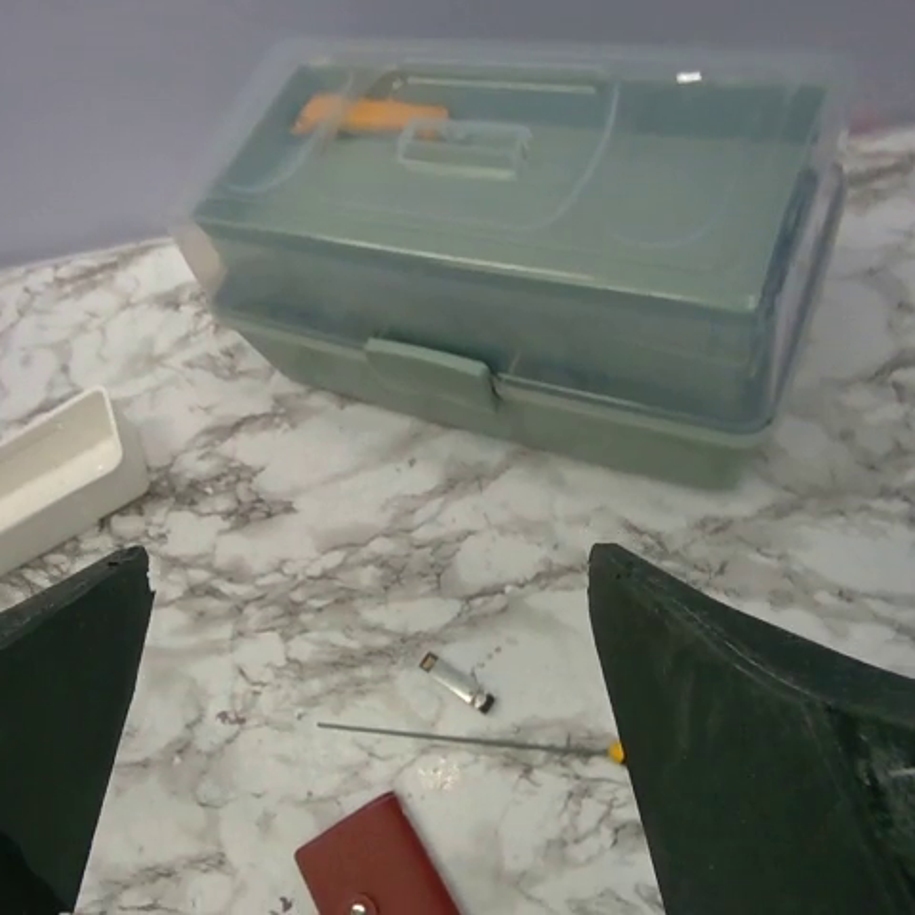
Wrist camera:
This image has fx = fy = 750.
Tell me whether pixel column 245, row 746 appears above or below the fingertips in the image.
Pixel column 245, row 746 appears below the fingertips in the image.
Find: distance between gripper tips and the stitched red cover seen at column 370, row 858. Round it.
Estimated at 16 inches.
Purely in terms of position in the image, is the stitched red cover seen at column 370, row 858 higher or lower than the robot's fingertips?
The stitched red cover seen at column 370, row 858 is lower in the image.
